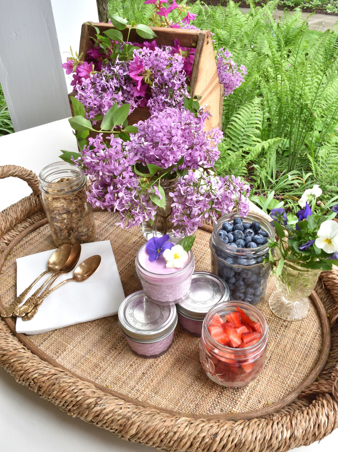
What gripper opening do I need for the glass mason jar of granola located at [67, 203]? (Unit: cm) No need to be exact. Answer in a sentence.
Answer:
The estimated width of the glass mason jar of granola located at [67, 203] is 7 cm.
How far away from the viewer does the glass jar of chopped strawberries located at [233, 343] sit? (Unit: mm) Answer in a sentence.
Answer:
The glass jar of chopped strawberries located at [233, 343] has a depth from the camera of 698 mm.
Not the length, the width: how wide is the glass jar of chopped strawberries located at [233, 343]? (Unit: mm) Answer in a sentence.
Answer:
The true width of the glass jar of chopped strawberries located at [233, 343] is 87 mm.
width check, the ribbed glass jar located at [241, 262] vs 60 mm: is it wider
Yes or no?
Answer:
yes
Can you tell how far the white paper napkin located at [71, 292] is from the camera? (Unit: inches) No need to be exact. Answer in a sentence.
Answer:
In camera coordinates, the white paper napkin located at [71, 292] has a depth of 33 in.
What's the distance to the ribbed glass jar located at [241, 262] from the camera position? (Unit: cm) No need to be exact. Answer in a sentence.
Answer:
Looking through the camera, the ribbed glass jar located at [241, 262] is about 76 cm away.
